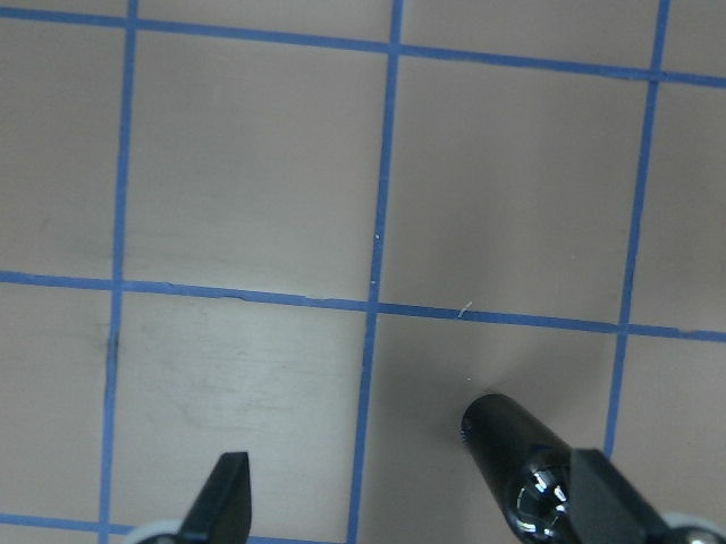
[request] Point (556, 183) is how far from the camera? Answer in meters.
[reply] approximately 0.496 m
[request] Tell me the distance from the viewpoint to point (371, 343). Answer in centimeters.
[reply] approximately 50.3 cm
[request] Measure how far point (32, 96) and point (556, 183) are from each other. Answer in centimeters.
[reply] approximately 49.5 cm
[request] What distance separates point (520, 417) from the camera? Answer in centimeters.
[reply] approximately 43.8 cm
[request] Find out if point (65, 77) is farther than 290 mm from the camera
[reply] yes
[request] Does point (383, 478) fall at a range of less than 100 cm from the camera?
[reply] yes
